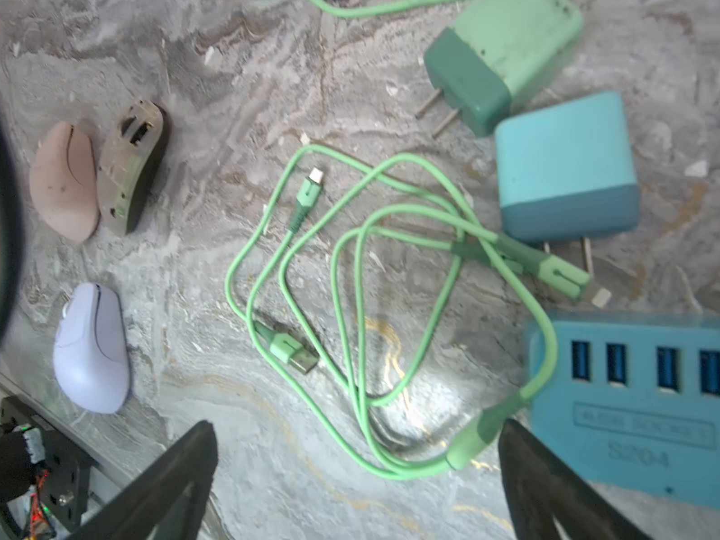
- i need the depth for the wireless mouse at pixel (131,167)
Give it in metres.
- about 0.245 m
- Check whether the wireless mouse at pixel (131,167) measures more than 0.02 m from side to side.
- yes
- Give me a length estimate for the wireless mouse at pixel (131,167). Give it in metres.
- about 0.111 m
- For this photo, is the blue power strip at pixel (670,401) or the pink mouse at pixel (65,181) closer to the camera?
- the blue power strip
- Straight-line distance, the pink mouse at pixel (65,181) to the blue power strip at pixel (670,401), in metres?
- about 0.430 m
